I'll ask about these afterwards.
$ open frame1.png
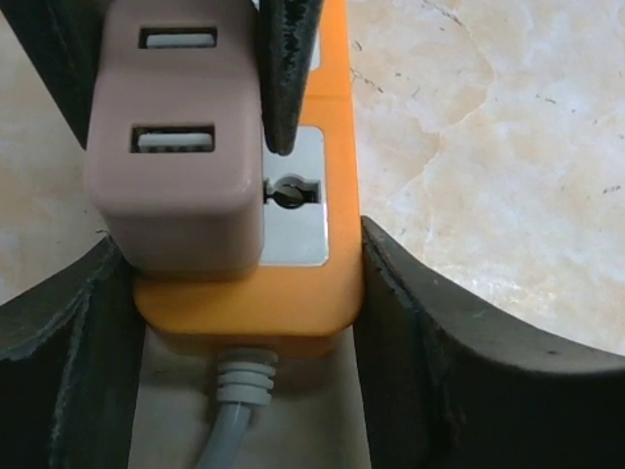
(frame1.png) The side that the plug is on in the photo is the left.
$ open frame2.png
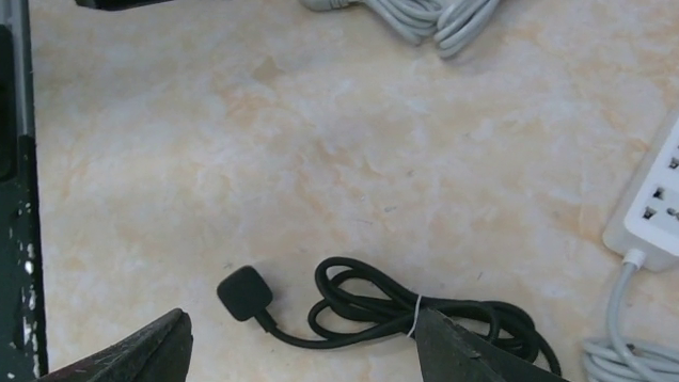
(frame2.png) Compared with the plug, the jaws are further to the left in the image.
